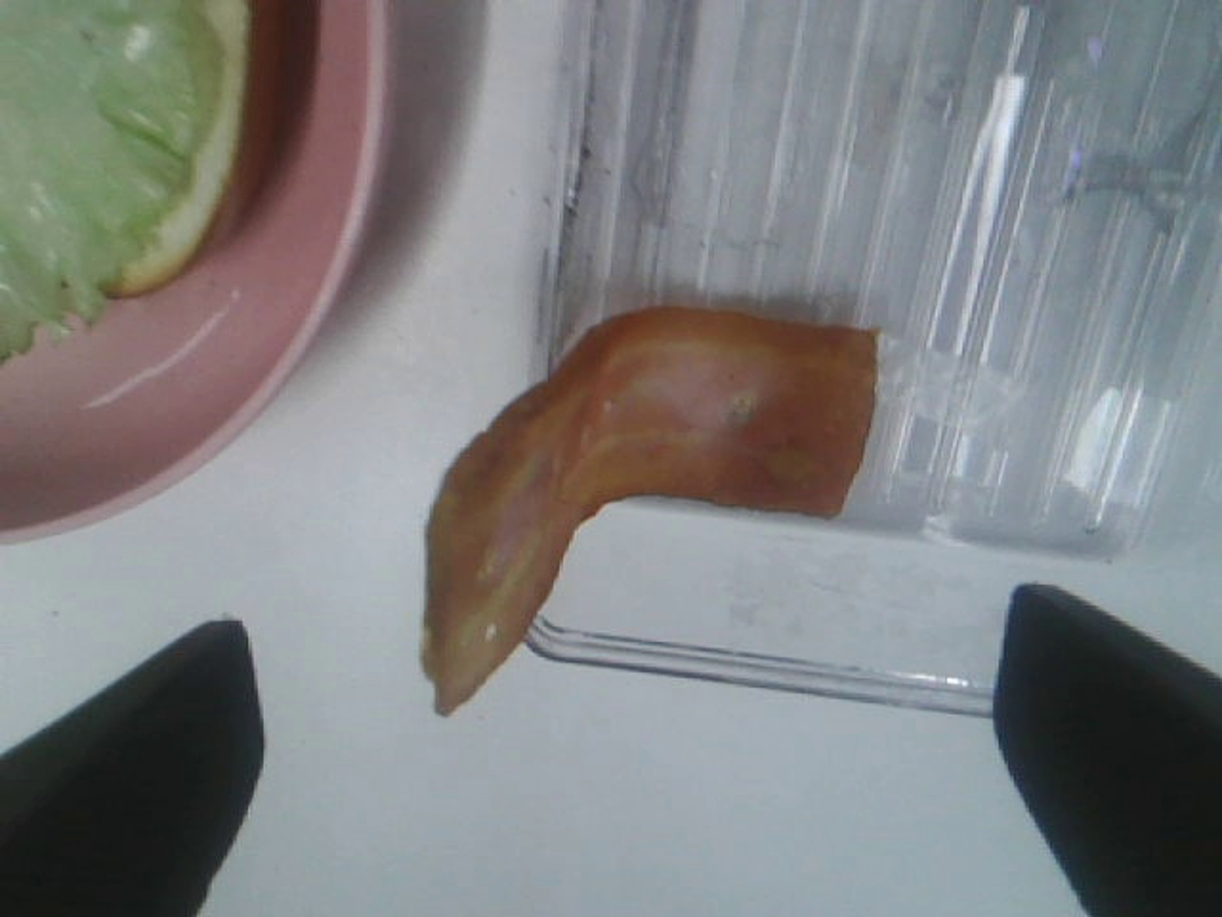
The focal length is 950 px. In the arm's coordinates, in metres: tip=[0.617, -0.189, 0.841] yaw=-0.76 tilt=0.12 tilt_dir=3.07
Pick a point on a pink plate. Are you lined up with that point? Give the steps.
Pink plate: at (117, 409)
Going straight down, the gripper lands at: (641, 412)
Offset right in the image ≈ -0.112 m
Offset up in the image ≈ -0.007 m
Image right, in the arm's axes = (cos(yaw), sin(yaw)) = (cos(-0.76), sin(-0.76)) = (0.725, -0.689)
Image up, in the arm's axes = (-sin(yaw), cos(yaw)) = (0.689, 0.725)
Move = offset right · image right + offset up · image up = -0.112 · (0.725, -0.689) + (-0.007) · (0.689, 0.725) = (-0.086, 0.072) m
Goal = tip + move = (0.617, -0.189) + (-0.086, 0.072) = (0.531, -0.117) m
Length of the move = √((-0.086)² + 0.072²) = 0.112 m
Lined up (within 0.02 m)? 0.112 ≥ 0.02, so no
